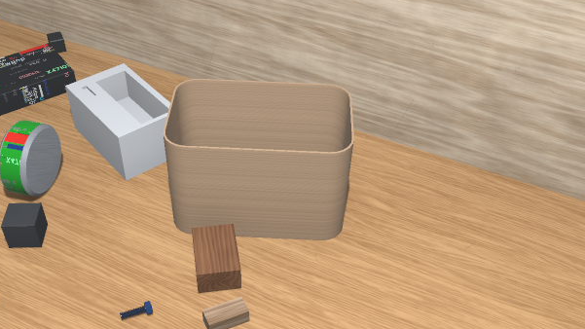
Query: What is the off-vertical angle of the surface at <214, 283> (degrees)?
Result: 0 degrees
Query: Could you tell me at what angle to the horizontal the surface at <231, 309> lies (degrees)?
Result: 0 degrees
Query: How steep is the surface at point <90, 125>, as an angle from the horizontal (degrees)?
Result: 90 degrees
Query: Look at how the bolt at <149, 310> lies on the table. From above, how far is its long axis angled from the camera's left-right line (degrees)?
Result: 23 degrees
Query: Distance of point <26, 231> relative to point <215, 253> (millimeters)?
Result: 207 mm
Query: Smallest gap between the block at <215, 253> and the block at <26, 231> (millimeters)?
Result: 166 mm
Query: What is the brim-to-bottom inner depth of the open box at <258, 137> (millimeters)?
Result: 125 mm
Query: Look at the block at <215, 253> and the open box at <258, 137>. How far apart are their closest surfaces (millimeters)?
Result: 10 mm
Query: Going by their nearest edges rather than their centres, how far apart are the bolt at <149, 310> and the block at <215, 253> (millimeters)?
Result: 50 mm
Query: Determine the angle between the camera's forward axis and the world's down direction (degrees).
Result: 49 degrees
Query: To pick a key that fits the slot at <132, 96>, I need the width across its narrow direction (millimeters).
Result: 42 mm
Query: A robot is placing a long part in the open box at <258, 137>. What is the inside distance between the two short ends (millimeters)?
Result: 190 mm
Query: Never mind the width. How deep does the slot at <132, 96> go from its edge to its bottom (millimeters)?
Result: 41 mm
